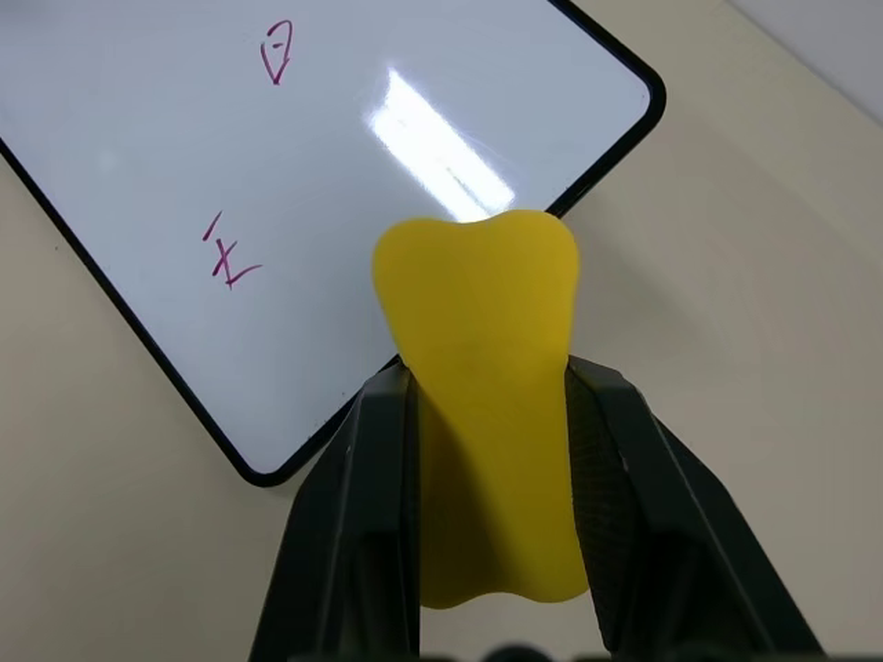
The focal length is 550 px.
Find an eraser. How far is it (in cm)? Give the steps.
Location: (483, 415)
Endpoints: (472, 222), (494, 592)
Span in the image = √((494 − 472)² + (592 − 222)²) = 371 px
True span ≈ 6.3 cm
Distance from the camera = focal length × true span ÷ span in the image = 550 × 6.3 ÷ 371 = 9.3 cm
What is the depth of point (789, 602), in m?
0.06
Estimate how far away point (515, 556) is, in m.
0.09
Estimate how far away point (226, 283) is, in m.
0.21
